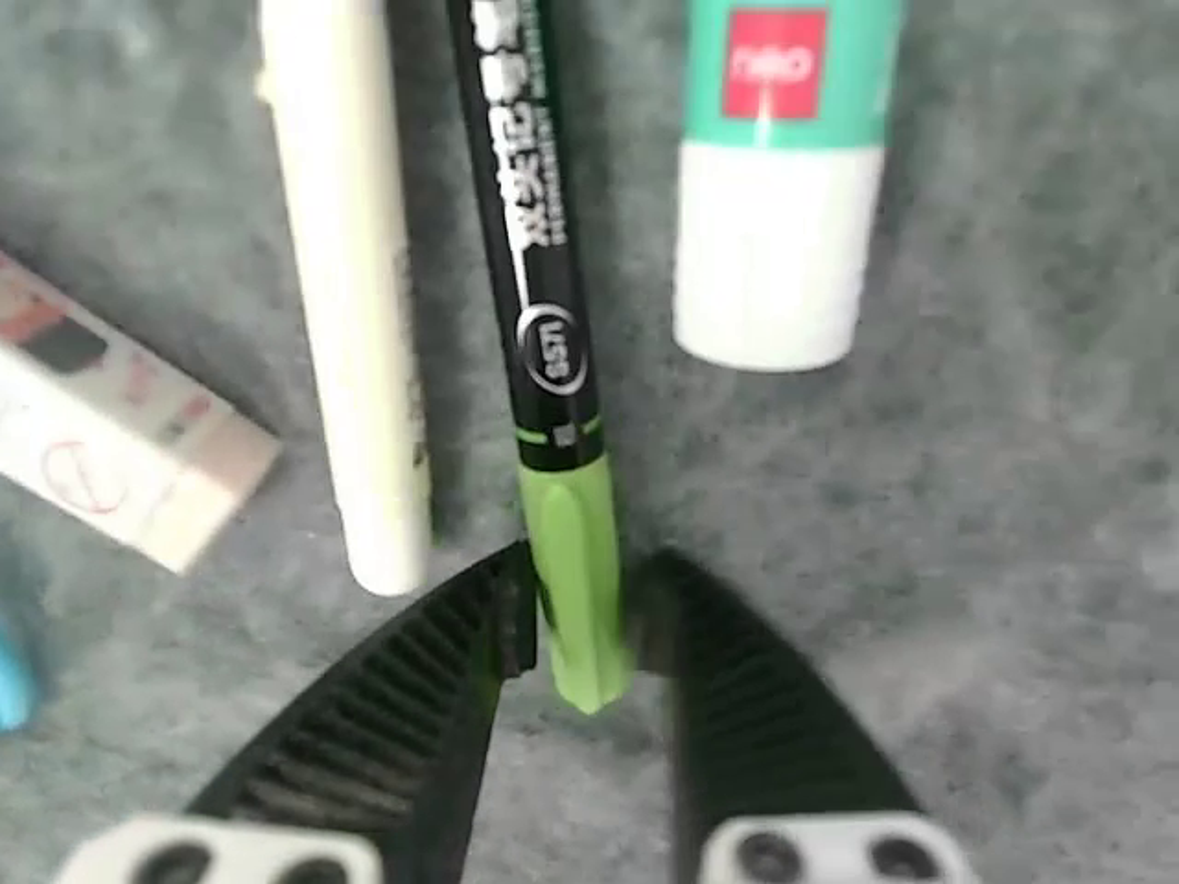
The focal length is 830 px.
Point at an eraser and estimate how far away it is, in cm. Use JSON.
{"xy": [111, 431], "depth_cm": 9.4}
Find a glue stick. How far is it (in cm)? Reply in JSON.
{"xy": [783, 168], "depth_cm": 7.8}
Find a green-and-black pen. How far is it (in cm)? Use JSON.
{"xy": [535, 315], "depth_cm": 9.4}
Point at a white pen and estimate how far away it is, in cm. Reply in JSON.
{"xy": [349, 297], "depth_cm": 9.2}
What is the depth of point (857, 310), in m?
0.091
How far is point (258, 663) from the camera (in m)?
0.128
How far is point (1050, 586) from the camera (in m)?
0.118
